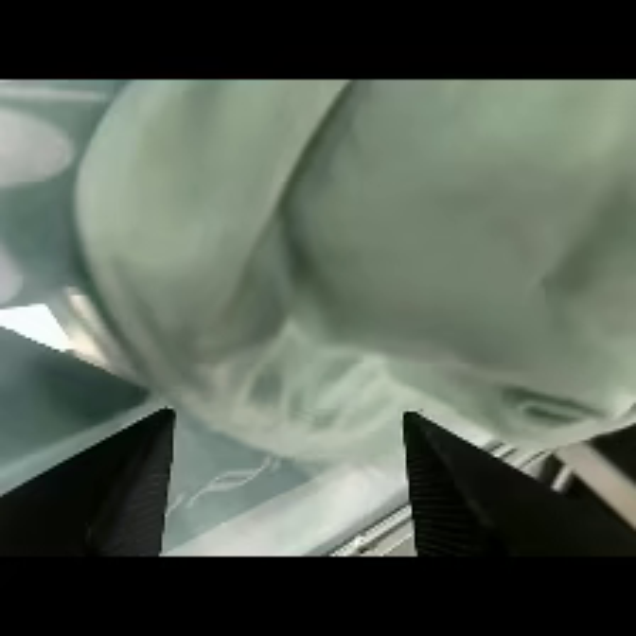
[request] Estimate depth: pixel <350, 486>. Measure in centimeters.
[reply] 26.7 centimeters.
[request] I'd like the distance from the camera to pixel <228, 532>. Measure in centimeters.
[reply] 22.1 centimeters.
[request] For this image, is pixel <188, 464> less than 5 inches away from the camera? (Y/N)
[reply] N.
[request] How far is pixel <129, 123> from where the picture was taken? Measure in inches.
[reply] 4.8 inches.
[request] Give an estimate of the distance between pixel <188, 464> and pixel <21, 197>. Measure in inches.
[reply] 3.6 inches.
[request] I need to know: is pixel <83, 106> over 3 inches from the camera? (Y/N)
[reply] Y.
